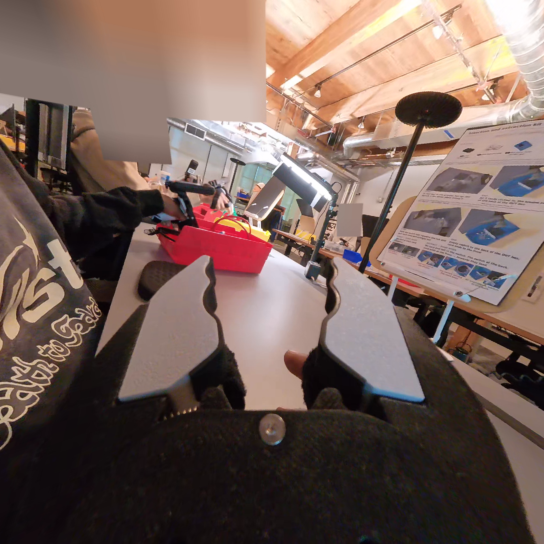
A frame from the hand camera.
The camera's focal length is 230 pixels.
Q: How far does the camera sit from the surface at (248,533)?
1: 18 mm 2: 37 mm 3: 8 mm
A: 2
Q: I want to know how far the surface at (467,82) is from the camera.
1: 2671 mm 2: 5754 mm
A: 1
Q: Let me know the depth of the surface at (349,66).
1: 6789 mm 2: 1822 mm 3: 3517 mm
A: 3
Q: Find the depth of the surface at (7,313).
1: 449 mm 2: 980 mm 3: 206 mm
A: 3
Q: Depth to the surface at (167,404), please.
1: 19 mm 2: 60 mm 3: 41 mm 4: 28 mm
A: 2
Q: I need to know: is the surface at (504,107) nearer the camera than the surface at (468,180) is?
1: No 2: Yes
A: 1
